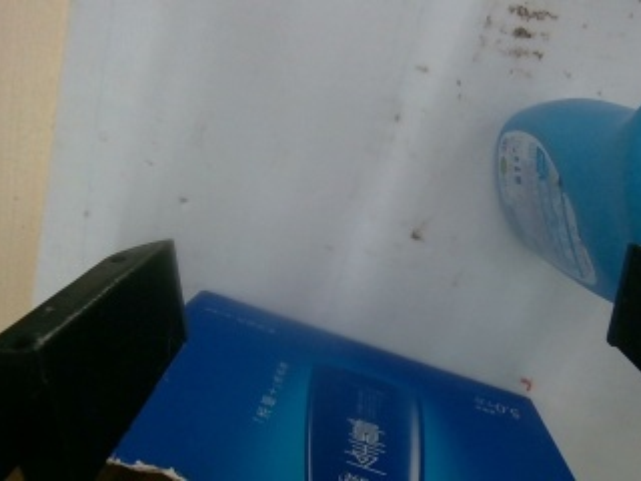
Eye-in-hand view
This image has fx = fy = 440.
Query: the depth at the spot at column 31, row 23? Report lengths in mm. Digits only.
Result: 292
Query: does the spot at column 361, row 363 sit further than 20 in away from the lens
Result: No.
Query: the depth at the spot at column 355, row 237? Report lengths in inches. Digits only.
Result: 11.3
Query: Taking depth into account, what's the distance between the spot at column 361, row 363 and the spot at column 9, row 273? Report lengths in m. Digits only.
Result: 0.273
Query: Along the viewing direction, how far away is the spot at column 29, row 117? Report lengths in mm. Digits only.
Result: 310
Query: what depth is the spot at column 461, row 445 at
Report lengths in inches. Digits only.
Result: 8.8
